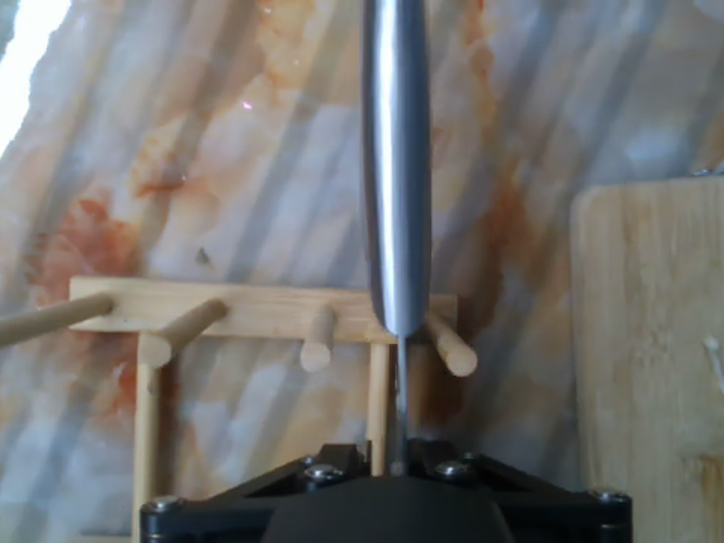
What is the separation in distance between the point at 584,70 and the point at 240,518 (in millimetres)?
242

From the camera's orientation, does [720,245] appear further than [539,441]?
No

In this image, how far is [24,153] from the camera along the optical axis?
0.286 metres

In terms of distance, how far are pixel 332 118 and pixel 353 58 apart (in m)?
0.026

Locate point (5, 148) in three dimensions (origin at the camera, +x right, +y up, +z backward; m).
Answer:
(-0.144, 0.050, -0.286)

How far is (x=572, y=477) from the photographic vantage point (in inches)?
12.10

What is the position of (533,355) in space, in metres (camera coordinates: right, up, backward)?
(0.076, -0.037, -0.300)

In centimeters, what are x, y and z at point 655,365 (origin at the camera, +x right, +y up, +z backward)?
(12.4, -4.0, -28.4)

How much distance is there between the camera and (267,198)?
0.953 ft

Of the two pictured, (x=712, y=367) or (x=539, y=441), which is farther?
(x=539, y=441)

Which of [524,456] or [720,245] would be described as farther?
[524,456]

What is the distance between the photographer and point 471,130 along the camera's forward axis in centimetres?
28.8

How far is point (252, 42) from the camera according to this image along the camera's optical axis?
28.2 centimetres

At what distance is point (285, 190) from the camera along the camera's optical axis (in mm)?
290

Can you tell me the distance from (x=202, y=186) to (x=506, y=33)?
142mm

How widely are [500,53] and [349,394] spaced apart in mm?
160

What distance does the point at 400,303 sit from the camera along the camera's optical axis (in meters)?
0.158

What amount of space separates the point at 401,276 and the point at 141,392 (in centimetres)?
18.2

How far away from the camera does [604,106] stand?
28.8cm

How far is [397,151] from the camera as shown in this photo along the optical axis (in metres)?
0.147

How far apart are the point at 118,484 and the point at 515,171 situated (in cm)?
22.0
